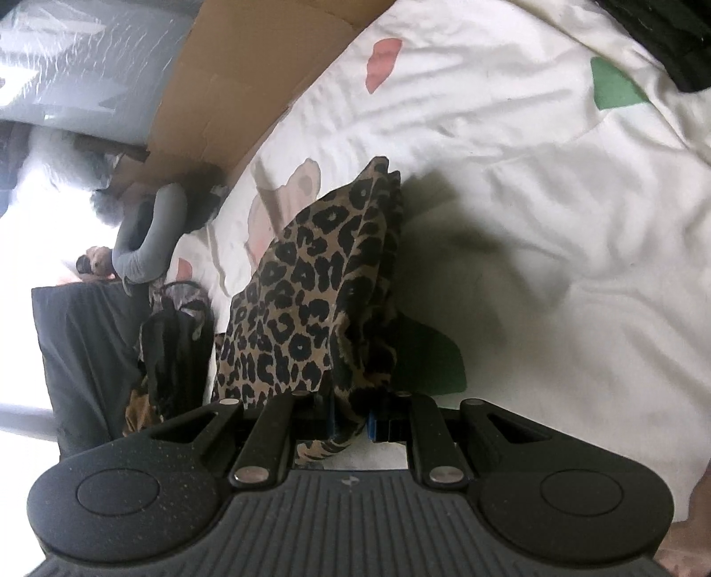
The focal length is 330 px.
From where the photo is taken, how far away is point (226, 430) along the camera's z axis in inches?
2.90

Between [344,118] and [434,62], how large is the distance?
12.1cm

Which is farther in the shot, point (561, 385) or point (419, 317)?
point (419, 317)

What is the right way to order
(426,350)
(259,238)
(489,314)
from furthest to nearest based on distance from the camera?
1. (259,238)
2. (426,350)
3. (489,314)

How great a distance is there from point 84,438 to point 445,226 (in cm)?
94.5

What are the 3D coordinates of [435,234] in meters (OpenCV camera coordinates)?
(0.052, -0.040, 0.197)

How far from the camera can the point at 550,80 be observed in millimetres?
136

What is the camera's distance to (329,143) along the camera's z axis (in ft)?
1.064

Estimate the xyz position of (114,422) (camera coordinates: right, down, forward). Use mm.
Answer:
(-608, 317, 650)

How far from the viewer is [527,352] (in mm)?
141

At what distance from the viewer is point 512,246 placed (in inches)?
6.13

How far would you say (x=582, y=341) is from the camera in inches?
4.57

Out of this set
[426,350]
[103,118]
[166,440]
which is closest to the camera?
[166,440]

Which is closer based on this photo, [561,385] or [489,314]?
[561,385]

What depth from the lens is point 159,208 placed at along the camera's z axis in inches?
26.42

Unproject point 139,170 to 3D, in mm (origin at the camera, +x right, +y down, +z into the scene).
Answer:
(-524, -320, 656)

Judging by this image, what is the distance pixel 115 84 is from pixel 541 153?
706 mm

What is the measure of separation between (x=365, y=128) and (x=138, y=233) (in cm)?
75.7

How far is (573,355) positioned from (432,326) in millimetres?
86

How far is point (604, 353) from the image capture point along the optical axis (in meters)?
0.106

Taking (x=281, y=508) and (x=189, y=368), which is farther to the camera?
(x=189, y=368)

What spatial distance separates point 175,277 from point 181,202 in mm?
189

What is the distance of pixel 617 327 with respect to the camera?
0.336 ft
